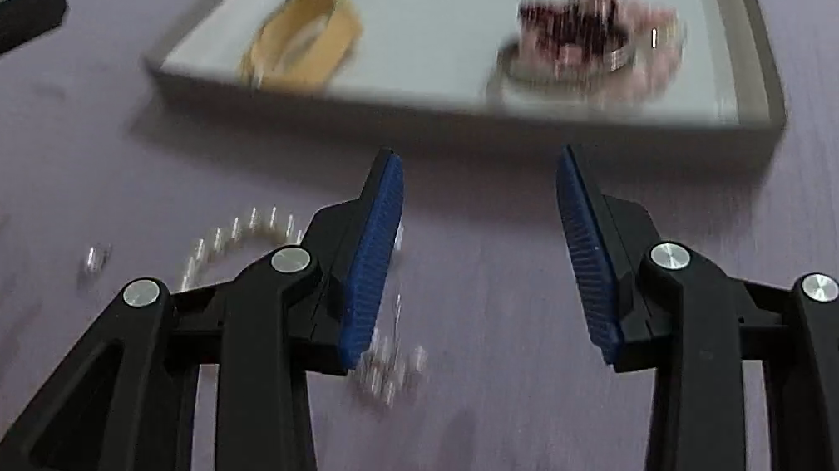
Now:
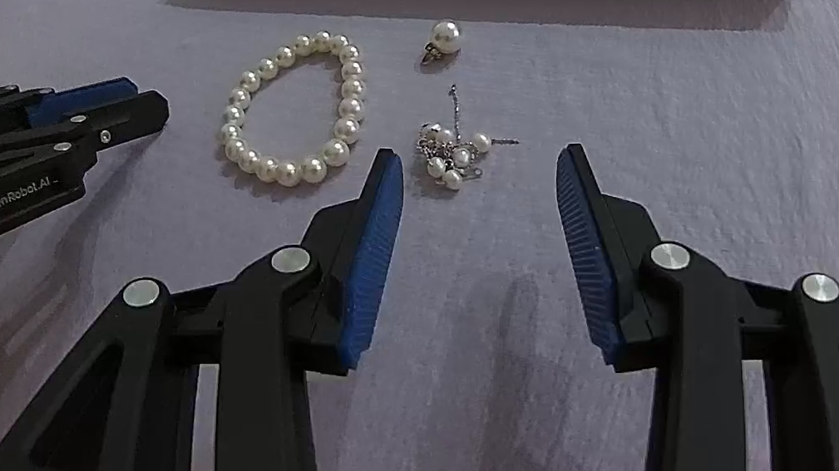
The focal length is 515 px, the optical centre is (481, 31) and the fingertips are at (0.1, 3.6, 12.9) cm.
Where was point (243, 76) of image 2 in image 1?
[194, 241]
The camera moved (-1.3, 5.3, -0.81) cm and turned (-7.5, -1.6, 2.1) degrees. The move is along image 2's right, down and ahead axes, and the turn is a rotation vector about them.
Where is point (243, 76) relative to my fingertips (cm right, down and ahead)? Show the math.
Match in image 1: (194, 241)
Lens distortion: too large to triangulate
Estimated depth: about 20.1 cm
Right of the camera: about -10.1 cm
Down from the camera: about 1.9 cm
Offset = (right, down, depth) - fingertips = (-10.1, 1.9, 20.1) - (0.1, 3.6, 12.9) = (-10.2, -1.7, 7.2) cm
Would closing now pinch that exact spot? no
